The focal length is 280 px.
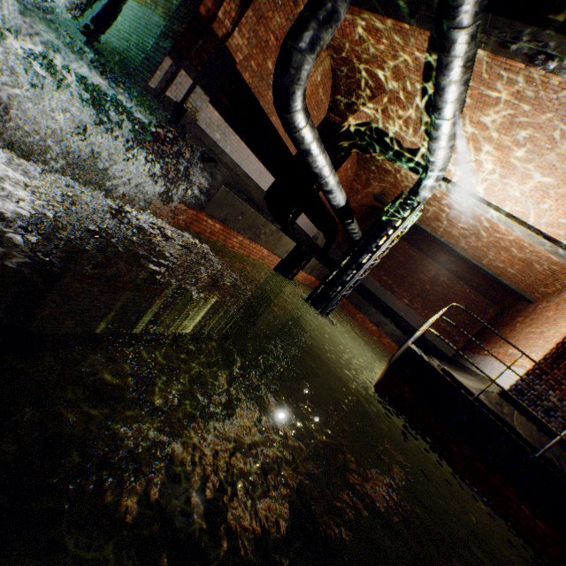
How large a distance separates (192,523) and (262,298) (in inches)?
272

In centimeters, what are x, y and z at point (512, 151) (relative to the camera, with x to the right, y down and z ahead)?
(518, -296, 638)

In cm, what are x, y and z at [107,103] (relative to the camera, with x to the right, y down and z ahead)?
(-307, -315, 495)

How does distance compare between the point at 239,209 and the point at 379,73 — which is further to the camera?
the point at 379,73

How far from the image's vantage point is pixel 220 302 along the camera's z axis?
902cm

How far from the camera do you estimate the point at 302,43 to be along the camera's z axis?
461 centimetres

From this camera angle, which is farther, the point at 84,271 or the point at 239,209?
the point at 239,209

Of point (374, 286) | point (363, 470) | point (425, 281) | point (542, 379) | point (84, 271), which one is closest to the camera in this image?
point (84, 271)

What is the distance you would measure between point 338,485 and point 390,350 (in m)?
10.3

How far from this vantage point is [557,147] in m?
5.52

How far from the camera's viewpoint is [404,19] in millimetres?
4996

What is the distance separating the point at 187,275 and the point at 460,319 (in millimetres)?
15743

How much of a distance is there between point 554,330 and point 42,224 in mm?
11538

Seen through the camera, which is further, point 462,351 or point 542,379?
point 462,351

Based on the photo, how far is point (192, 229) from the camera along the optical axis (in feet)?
20.2

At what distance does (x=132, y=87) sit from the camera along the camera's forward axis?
19.2ft

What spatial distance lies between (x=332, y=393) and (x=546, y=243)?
10961 millimetres

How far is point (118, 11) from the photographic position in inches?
317

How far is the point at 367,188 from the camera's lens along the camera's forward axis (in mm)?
13867

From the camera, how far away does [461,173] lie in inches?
316

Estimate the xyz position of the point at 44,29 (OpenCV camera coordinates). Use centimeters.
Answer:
(-662, -704, 786)

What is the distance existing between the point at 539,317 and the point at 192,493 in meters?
11.2

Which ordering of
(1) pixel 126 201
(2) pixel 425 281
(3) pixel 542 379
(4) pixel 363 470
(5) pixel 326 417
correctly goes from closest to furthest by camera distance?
(1) pixel 126 201 → (4) pixel 363 470 → (3) pixel 542 379 → (5) pixel 326 417 → (2) pixel 425 281
